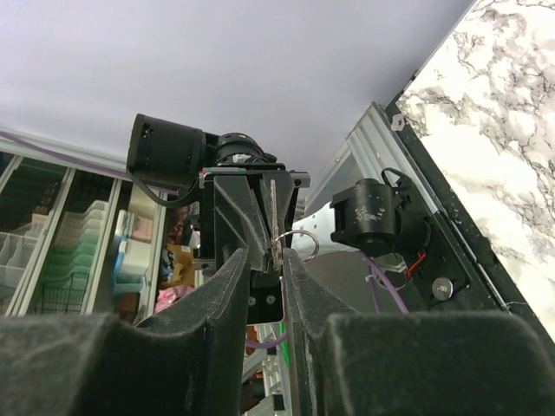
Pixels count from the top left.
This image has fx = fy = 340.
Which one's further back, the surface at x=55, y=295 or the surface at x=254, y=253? surface at x=55, y=295
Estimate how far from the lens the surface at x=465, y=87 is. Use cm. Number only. 48.0
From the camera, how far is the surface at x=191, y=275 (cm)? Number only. 223.9
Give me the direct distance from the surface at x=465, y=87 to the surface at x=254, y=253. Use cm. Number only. 45.1
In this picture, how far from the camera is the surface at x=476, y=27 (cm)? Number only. 48.3
